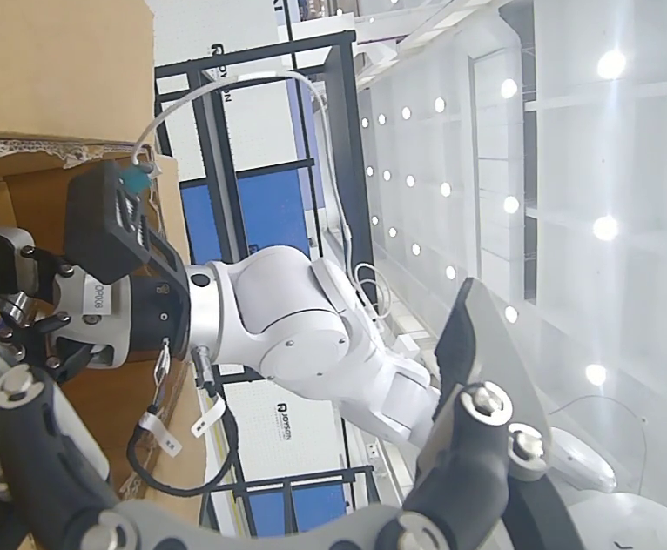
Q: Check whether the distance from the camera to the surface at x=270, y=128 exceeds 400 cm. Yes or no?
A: no
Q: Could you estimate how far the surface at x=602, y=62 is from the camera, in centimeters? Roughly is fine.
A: approx. 437 cm
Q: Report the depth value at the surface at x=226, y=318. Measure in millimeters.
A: approx. 291 mm
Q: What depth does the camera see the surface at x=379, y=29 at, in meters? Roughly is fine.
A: approx. 5.48 m
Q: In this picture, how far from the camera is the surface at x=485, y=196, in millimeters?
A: approx. 5885 mm
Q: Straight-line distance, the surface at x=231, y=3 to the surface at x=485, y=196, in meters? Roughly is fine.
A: approx. 4.25 m
